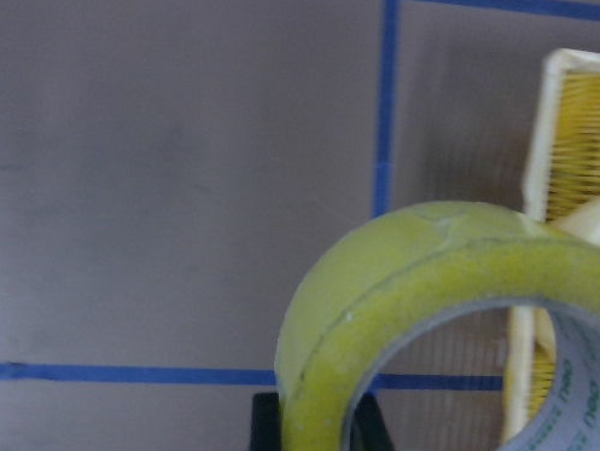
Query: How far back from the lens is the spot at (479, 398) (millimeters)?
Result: The spot at (479, 398) sits about 375 millimeters away.
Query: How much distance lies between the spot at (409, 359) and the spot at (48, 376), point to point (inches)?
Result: Around 8.8 inches, point to point.
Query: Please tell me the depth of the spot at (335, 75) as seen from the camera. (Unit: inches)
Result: Approximately 13.2 inches.
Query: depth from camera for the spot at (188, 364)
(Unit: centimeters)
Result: About 34.2 centimeters.
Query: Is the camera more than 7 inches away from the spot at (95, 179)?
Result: yes
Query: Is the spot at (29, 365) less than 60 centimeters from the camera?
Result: yes
